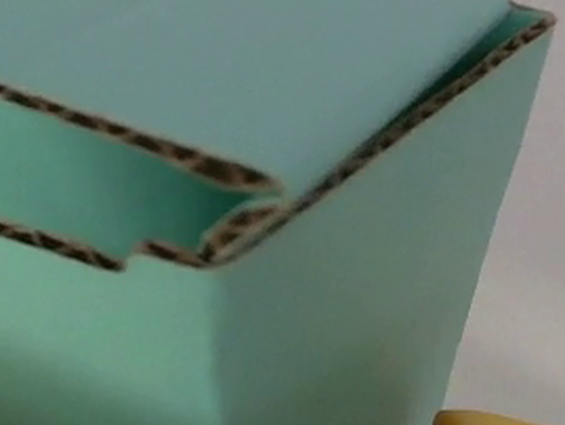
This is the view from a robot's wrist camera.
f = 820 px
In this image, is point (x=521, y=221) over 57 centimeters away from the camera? no
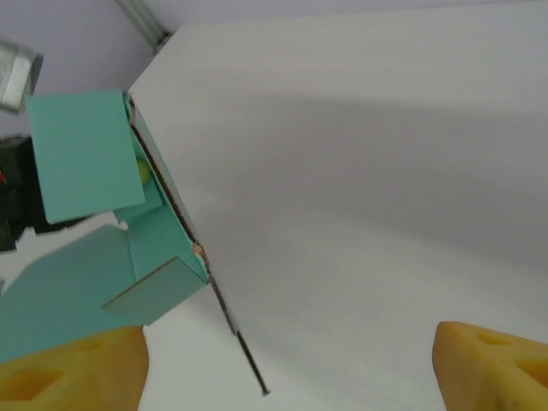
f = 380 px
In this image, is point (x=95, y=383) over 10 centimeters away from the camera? no
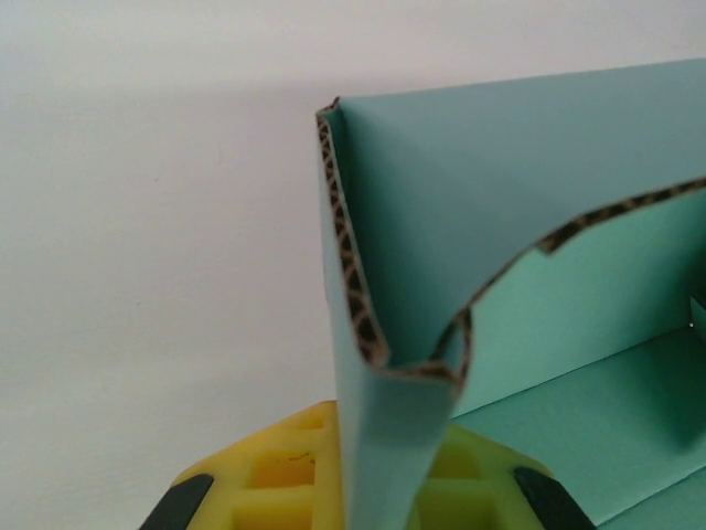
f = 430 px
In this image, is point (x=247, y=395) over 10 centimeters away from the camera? yes
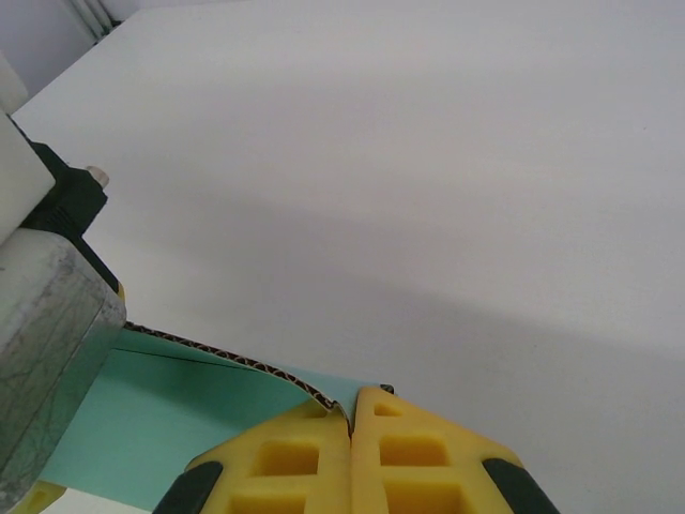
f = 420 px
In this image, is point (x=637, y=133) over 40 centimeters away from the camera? no
